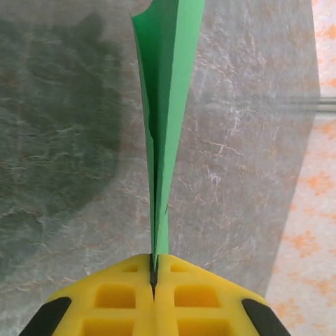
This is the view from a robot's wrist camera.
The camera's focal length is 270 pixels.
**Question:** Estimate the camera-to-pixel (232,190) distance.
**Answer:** 311 millimetres.

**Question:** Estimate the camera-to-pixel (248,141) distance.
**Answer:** 324 millimetres.

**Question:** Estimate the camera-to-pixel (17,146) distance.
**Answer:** 115 millimetres.

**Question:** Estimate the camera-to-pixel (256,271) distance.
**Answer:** 438 millimetres.

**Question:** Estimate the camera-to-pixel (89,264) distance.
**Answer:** 159 millimetres.

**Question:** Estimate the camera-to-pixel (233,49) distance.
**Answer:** 260 millimetres.

